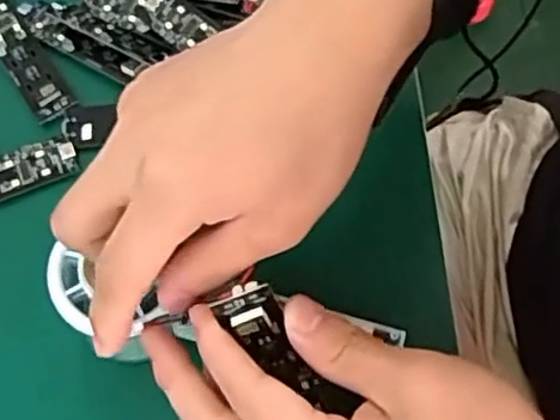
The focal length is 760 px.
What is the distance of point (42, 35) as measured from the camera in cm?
42.6

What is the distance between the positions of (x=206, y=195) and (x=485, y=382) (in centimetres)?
11.7

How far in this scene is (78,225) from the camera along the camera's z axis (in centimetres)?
28.3

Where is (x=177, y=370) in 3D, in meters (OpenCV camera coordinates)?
(-0.039, 0.061, 0.293)

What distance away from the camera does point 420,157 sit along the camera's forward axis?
43.3 cm

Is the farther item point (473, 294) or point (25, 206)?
point (473, 294)

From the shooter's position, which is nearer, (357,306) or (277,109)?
(277,109)

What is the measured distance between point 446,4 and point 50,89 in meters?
0.221

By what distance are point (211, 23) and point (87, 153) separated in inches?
3.77

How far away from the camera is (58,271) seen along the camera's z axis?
31.4 centimetres

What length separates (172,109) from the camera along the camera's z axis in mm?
266

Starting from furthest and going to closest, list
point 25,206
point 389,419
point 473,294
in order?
1. point 473,294
2. point 25,206
3. point 389,419

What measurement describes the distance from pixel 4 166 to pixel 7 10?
0.096 m

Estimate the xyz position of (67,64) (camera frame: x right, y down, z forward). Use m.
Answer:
(-0.116, -0.080, 0.419)

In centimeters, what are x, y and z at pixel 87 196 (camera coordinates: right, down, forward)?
(-7.0, -0.5, 27.8)

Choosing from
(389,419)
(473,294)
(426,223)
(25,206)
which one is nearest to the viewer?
(389,419)

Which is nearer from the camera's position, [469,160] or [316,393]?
[316,393]

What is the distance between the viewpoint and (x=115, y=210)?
27.9 cm

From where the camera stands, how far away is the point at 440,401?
0.259 m

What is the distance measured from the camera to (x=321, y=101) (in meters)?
0.267

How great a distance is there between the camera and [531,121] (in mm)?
532

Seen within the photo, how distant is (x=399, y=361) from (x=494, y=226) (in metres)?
0.281
